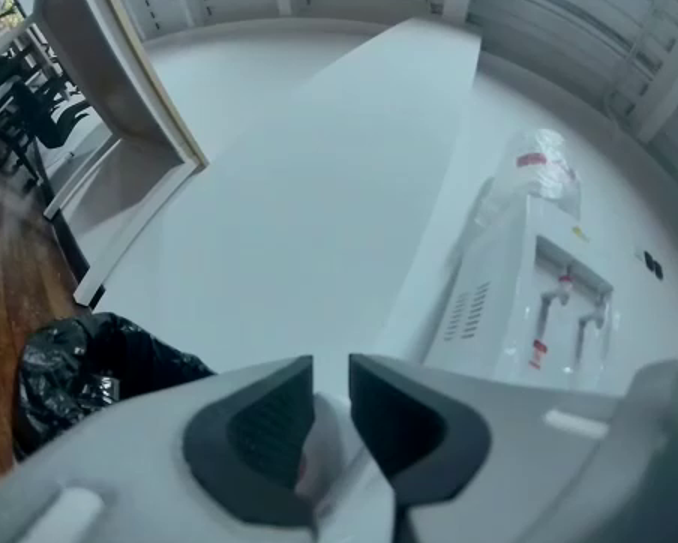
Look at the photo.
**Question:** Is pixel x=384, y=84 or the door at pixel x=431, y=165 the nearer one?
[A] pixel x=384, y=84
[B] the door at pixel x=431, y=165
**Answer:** B

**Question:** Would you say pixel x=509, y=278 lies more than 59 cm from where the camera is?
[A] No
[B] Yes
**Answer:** A

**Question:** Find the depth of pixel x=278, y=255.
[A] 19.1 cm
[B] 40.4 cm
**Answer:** B

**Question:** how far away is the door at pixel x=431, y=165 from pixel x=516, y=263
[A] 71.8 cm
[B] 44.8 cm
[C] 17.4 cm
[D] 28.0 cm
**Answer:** D

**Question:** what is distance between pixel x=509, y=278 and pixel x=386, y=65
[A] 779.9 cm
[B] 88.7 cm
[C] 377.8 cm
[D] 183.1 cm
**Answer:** B

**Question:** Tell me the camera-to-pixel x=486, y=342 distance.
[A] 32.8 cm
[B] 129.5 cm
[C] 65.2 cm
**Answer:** A

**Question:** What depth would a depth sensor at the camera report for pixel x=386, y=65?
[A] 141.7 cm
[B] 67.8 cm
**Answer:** B

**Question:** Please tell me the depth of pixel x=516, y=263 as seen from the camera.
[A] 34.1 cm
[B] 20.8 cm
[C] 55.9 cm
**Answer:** A

